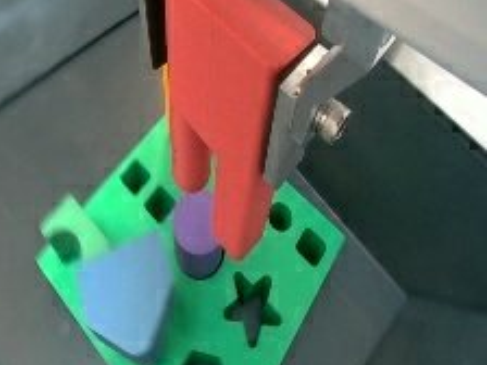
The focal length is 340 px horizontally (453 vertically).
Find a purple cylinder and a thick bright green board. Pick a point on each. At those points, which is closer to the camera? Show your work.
Purple cylinder: at (198, 250), depth ≈ 29.9 cm
Thick bright green board: at (292, 235), depth ≈ 36.1 cm
Comparison: 29.9 < 36.1
Closer: purple cylinder
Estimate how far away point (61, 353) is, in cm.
35.5
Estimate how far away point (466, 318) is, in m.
0.334
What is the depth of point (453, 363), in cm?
30.9
